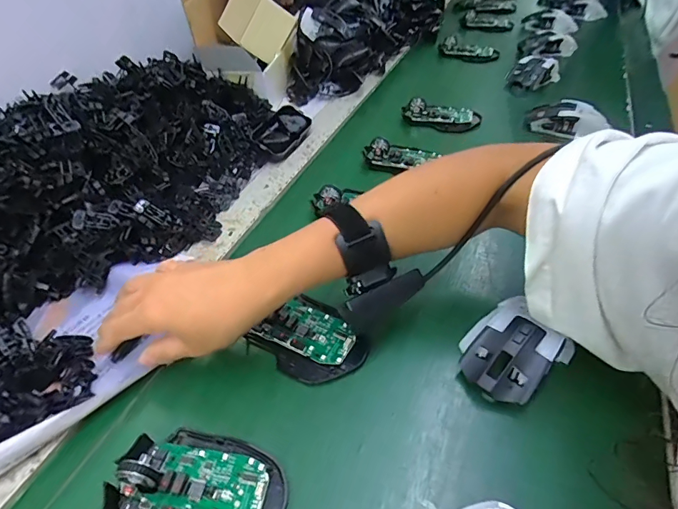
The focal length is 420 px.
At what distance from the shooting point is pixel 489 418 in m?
0.314

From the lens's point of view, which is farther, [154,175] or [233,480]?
[154,175]

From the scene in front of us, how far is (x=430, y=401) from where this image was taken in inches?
12.68

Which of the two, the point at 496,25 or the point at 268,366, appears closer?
the point at 268,366

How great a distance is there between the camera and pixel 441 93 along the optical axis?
36.09 inches

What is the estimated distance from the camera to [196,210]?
1.632 ft

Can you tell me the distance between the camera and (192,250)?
45.7 centimetres

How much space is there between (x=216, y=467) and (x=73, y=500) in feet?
0.316

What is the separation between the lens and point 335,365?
1.126 feet

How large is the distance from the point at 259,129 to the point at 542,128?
410 mm

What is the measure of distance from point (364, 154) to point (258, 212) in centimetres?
17.3

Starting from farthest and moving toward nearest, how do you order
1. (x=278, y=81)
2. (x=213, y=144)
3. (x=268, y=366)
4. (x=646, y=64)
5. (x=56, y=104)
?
(x=646, y=64), (x=278, y=81), (x=213, y=144), (x=56, y=104), (x=268, y=366)

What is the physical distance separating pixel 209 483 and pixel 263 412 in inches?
2.35

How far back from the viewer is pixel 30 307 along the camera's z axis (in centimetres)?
40.1

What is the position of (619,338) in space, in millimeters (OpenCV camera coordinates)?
(191, 57, 286)

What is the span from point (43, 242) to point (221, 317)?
26.9 centimetres

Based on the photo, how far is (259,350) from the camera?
0.362 meters

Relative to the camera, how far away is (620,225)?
24.0cm

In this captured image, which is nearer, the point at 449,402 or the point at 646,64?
the point at 449,402

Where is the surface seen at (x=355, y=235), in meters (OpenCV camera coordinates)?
(0.012, -0.014, 0.309)

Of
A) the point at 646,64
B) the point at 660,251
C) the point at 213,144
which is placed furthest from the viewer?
the point at 646,64

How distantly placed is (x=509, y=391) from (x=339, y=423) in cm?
12.7

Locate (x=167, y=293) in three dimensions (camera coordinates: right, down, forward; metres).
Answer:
(-0.122, 0.028, 0.300)
